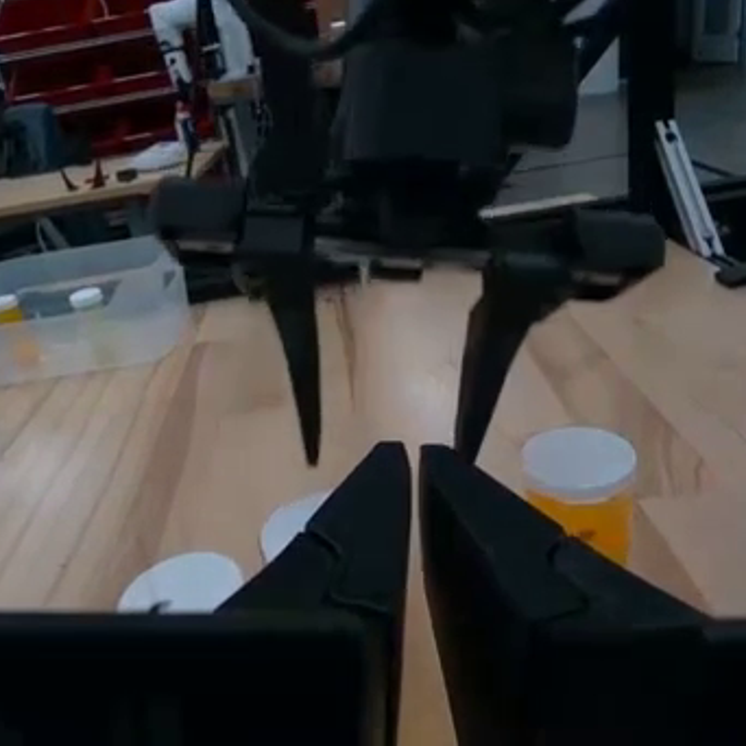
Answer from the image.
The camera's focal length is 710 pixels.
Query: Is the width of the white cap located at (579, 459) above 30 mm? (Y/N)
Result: Y
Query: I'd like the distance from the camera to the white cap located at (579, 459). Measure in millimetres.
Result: roughly 287 mm
